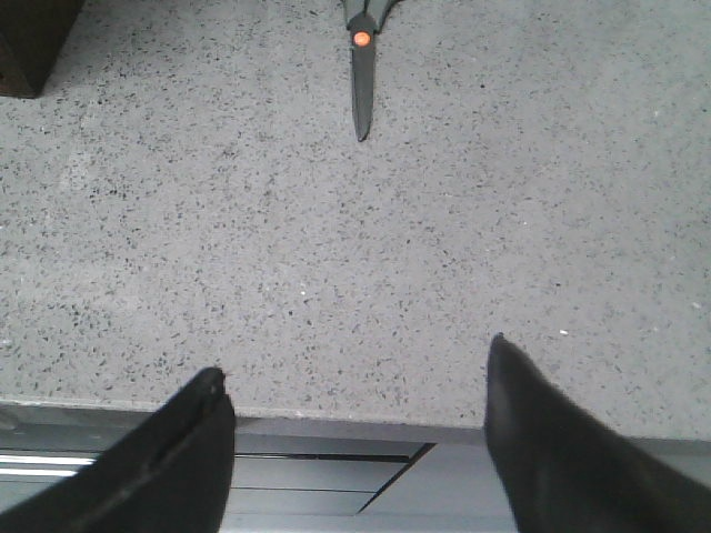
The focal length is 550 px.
What's the 3D distance the point at (x=203, y=334) to the point at (x=512, y=371) in centimetres? Roughly is fine. Write numbers in words.
Answer: eighteen centimetres
Looking at this photo, what's the depth of the point at (x=379, y=132) in centimetres? Roughly is fine. Write numbers in words.
Answer: thirty-three centimetres
How far away does the point at (x=242, y=176) sit from the point where this was shot in centimetres? Roughly is fine. Write numbers in words.
Answer: thirty centimetres
